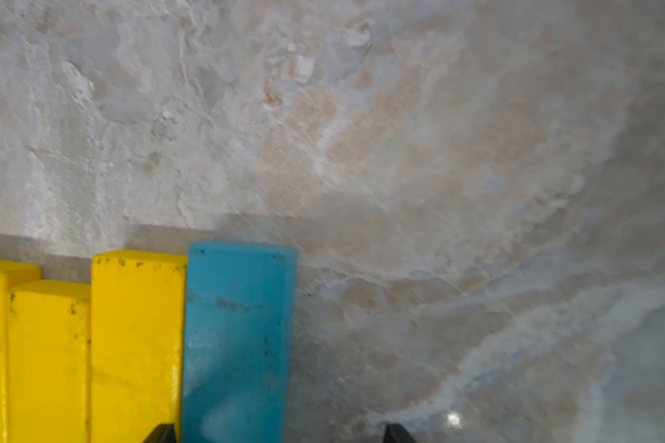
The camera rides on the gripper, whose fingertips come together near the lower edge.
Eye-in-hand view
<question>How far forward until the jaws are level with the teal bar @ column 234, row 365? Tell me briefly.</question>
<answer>About 8 millimeters, forward only.</answer>
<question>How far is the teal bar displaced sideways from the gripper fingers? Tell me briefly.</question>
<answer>Just about 14 millimeters left.</answer>
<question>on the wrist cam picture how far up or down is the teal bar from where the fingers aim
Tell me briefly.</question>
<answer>Around 20 millimeters up, I think.</answer>
